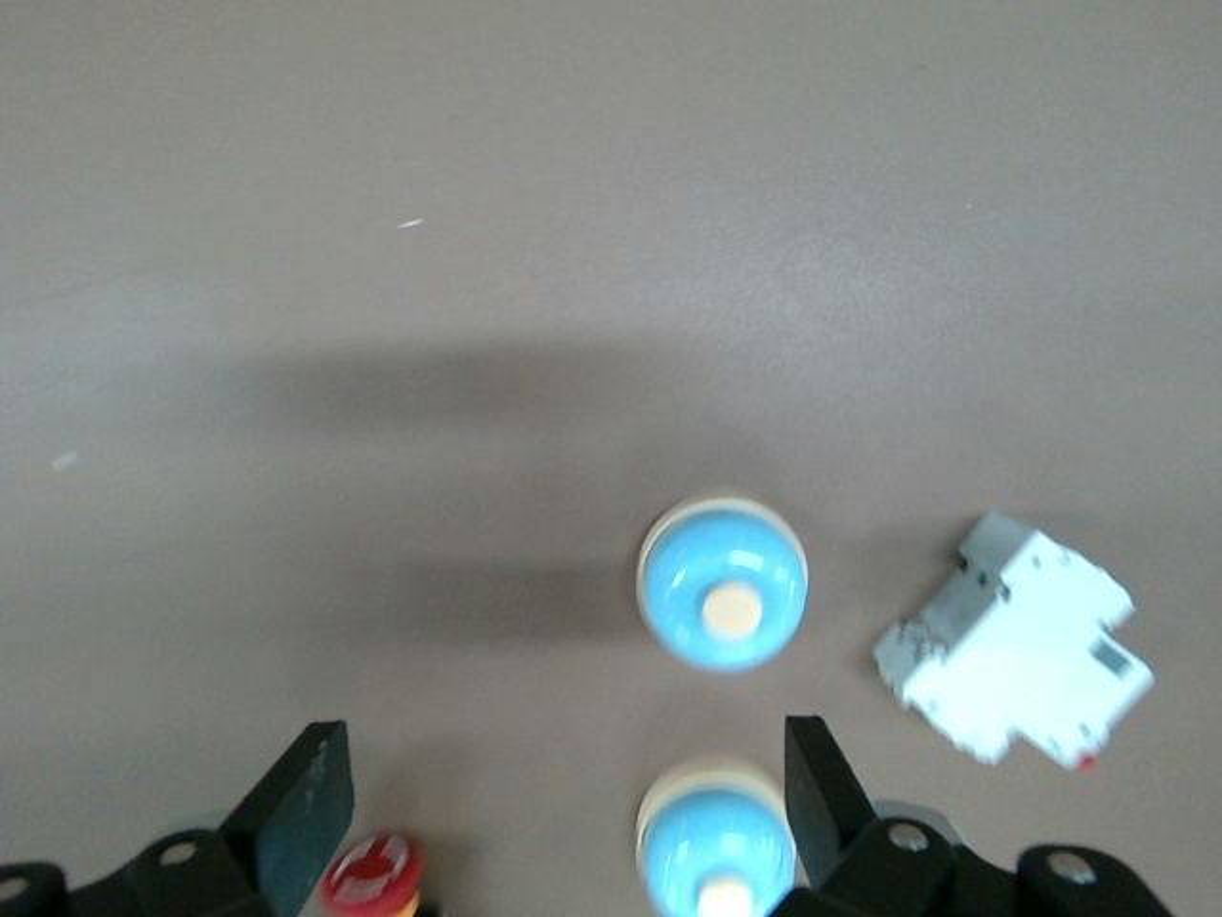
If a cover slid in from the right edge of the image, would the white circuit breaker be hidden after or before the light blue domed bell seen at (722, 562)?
before
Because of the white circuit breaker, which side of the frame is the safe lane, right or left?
left
